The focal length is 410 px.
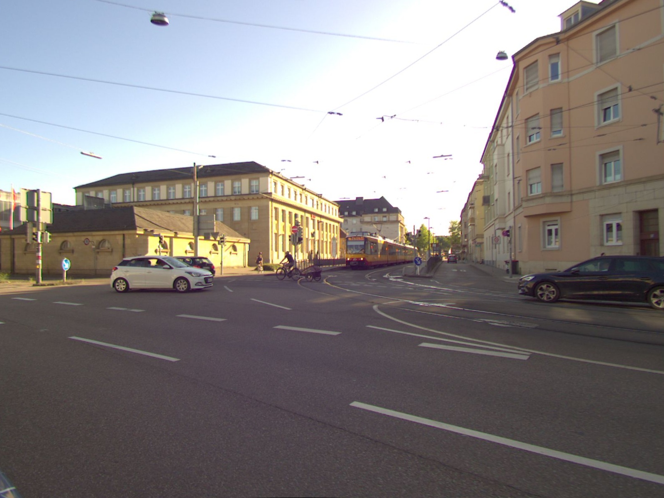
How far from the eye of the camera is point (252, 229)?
59.0 meters

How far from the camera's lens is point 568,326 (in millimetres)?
8091

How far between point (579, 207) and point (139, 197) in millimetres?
60126

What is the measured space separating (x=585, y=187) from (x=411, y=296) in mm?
17041

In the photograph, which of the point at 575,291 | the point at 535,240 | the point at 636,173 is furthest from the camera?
the point at 535,240

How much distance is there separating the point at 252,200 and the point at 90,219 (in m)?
25.4

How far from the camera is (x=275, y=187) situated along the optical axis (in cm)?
6135

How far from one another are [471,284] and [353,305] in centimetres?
1325

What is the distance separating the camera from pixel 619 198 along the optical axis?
77.1 ft

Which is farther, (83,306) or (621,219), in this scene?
(621,219)

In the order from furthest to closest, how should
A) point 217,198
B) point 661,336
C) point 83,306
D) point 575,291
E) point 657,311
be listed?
point 217,198
point 575,291
point 83,306
point 657,311
point 661,336

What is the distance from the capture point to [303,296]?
14104 mm

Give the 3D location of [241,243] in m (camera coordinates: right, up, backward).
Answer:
(-11.21, 0.65, -50.31)

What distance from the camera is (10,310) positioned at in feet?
36.4

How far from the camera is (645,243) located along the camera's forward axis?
22890mm

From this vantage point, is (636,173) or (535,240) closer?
(636,173)

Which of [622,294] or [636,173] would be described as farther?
[636,173]

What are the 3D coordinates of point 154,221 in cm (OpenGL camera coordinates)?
(-1630, 244, -3680)

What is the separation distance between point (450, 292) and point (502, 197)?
89.2ft

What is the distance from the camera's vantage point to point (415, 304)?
38.8ft

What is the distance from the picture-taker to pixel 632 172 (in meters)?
22.9

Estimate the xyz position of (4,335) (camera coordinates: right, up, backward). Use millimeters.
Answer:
(-6177, -1591, -7372)

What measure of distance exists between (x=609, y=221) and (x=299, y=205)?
48953 millimetres
